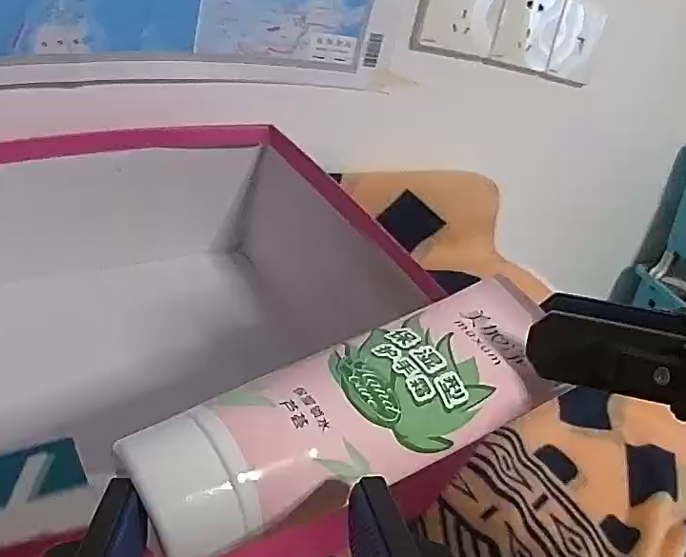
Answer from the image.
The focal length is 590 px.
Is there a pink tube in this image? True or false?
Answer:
True
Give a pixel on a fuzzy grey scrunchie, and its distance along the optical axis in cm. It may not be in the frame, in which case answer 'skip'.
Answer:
skip
